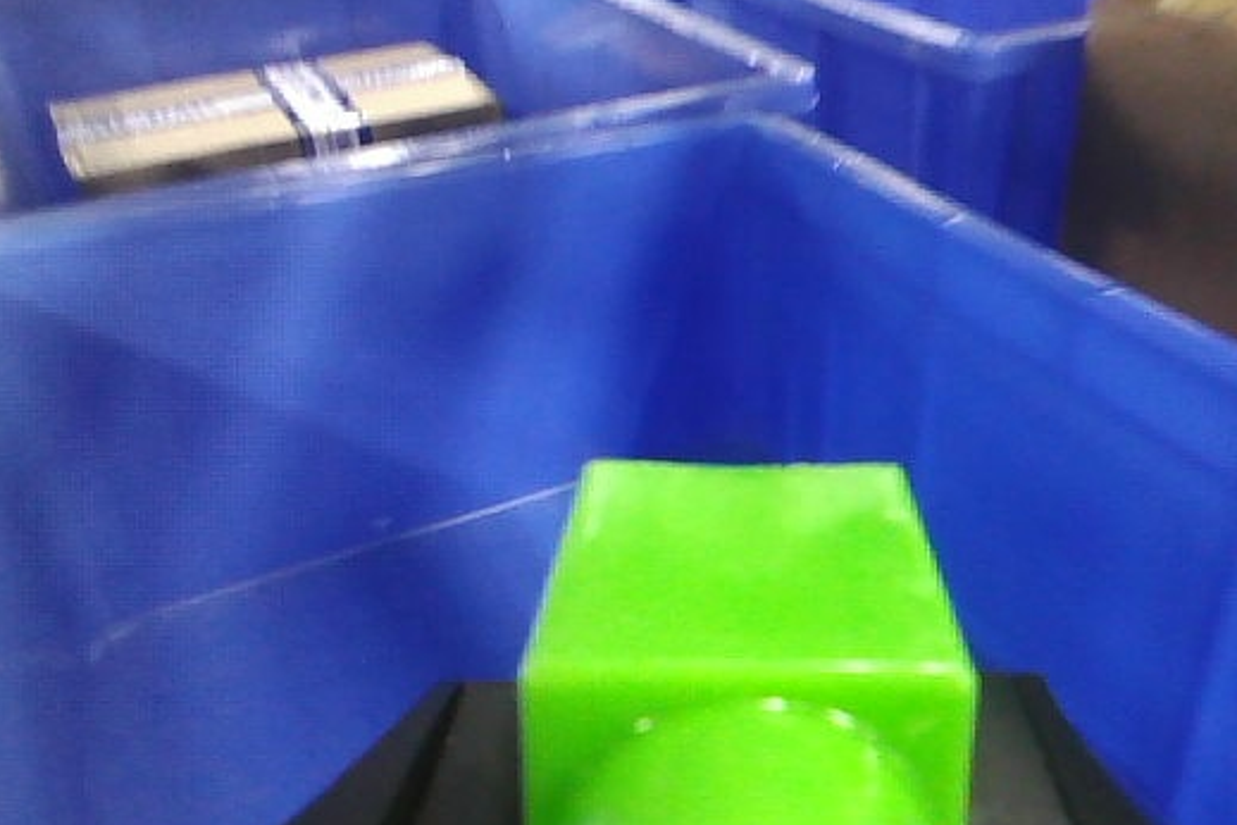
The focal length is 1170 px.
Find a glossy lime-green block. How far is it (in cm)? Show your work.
Pixel: (744, 618)
Edges: (523, 752), (971, 752)
Apparent span = 971 - 523 = 448 px
Actual span: about 3.3 cm
Depth = focal length * actual span / apparent span = 1170 * 3.3 / 448 = 8.6 cm
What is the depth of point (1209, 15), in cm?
54.9
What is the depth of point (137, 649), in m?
0.452
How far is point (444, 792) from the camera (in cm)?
9.6
